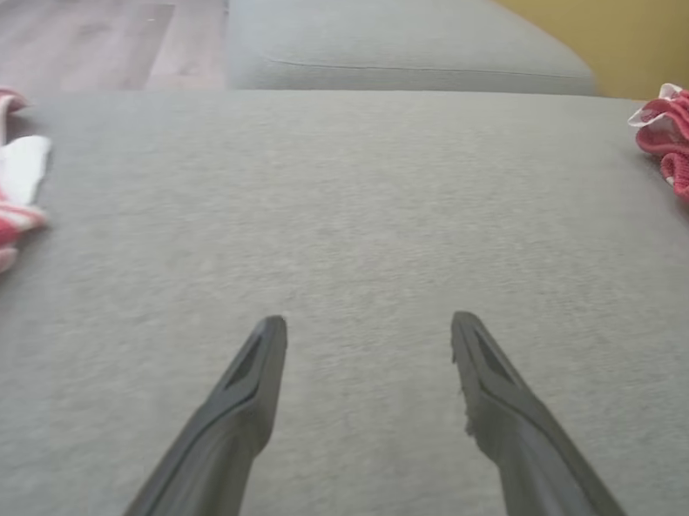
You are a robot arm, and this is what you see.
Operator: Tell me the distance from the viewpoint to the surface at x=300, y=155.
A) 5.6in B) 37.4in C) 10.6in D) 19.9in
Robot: C)
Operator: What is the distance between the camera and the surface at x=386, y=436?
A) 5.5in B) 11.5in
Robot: A)
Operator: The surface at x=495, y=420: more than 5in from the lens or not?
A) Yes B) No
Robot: B)
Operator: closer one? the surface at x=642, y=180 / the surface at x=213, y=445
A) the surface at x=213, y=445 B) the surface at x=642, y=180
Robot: A)
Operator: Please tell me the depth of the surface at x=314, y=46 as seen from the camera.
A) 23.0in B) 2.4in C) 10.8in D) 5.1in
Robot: A)
